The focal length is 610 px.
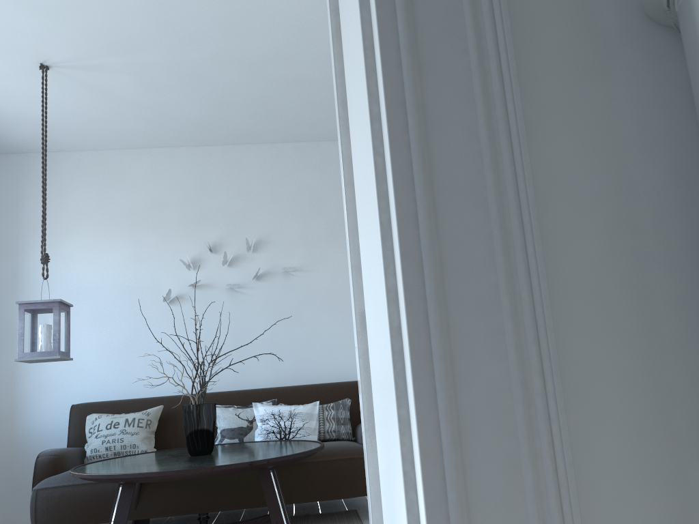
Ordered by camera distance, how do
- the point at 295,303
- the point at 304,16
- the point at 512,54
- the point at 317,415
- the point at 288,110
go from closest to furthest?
the point at 512,54 → the point at 304,16 → the point at 317,415 → the point at 288,110 → the point at 295,303

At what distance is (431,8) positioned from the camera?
0.79 metres

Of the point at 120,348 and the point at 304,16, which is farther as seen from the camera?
the point at 120,348

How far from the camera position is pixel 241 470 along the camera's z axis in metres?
2.72

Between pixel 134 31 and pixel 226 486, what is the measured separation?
2.62 meters

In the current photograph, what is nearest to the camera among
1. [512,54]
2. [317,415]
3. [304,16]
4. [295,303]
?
[512,54]

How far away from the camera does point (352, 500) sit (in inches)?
170

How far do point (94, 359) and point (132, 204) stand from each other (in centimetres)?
123

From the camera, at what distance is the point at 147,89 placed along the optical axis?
396cm

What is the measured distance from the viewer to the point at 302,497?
3545mm

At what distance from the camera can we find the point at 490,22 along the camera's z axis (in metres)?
0.79

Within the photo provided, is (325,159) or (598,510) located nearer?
(598,510)

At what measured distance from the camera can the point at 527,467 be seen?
0.68 metres

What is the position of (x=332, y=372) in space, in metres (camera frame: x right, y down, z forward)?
(-0.13, 0.77, 4.67)

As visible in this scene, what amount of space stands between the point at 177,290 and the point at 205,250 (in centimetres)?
38

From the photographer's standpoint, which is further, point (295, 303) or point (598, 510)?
point (295, 303)

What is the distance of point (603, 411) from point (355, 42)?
604 millimetres

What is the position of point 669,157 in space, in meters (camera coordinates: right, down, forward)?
(0.44, -0.16, 0.84)

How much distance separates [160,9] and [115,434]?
264 cm

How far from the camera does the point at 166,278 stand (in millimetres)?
4695

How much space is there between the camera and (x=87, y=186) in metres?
4.78

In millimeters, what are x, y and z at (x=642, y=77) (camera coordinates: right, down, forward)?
(414, -277, 856)

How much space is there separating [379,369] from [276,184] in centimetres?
421
